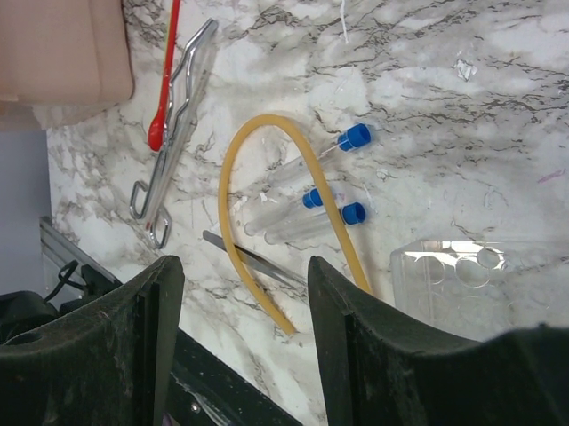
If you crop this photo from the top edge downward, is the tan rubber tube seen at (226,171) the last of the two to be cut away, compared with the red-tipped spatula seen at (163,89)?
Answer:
Yes
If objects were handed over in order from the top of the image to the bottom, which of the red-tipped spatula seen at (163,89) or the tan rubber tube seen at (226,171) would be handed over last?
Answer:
The tan rubber tube
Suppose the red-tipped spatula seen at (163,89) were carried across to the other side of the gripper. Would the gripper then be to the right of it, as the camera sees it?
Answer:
No
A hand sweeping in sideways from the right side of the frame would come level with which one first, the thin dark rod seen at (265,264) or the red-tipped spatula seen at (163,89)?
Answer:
The thin dark rod
